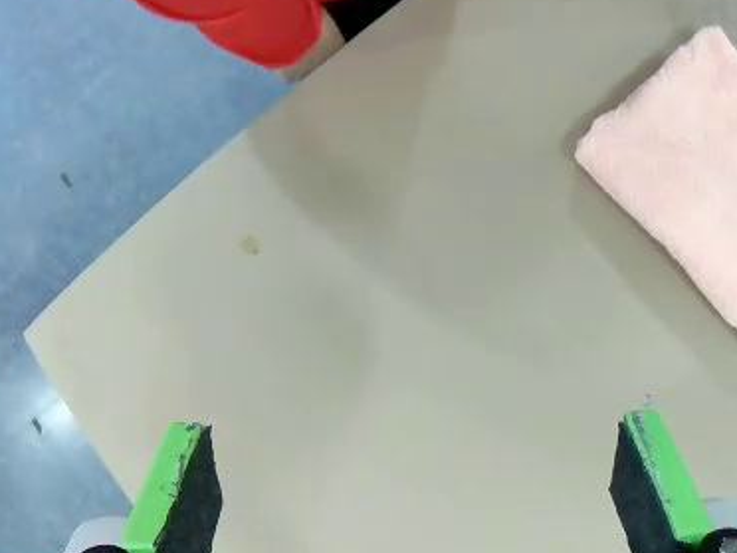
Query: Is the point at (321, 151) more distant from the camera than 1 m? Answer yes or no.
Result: No
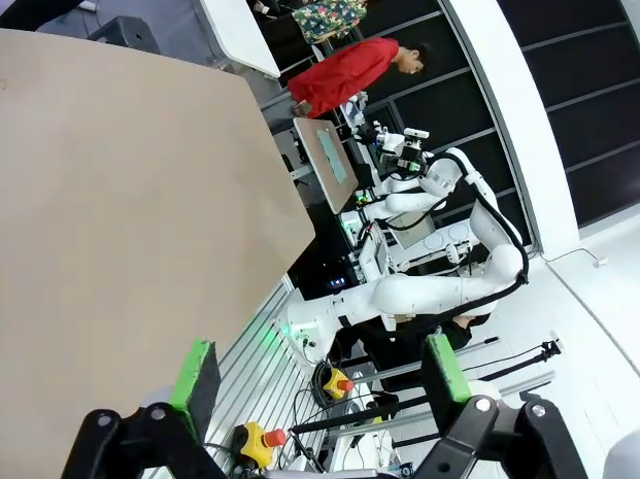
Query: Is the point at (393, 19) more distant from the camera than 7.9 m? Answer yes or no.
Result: No
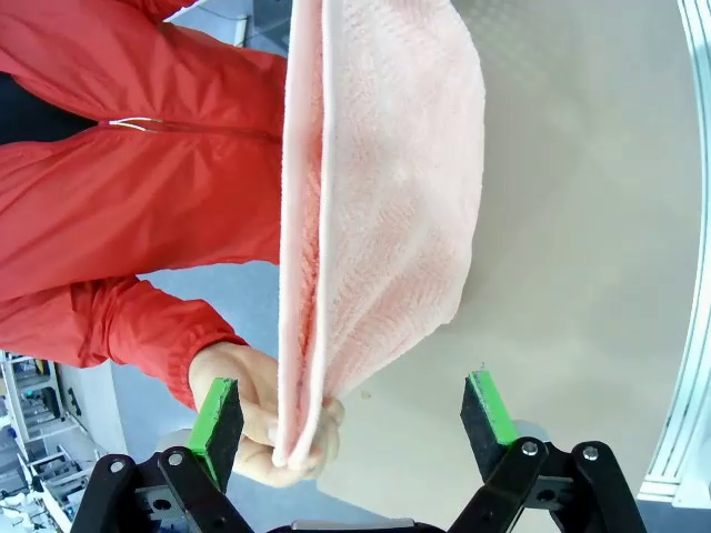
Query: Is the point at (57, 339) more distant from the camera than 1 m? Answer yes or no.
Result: No
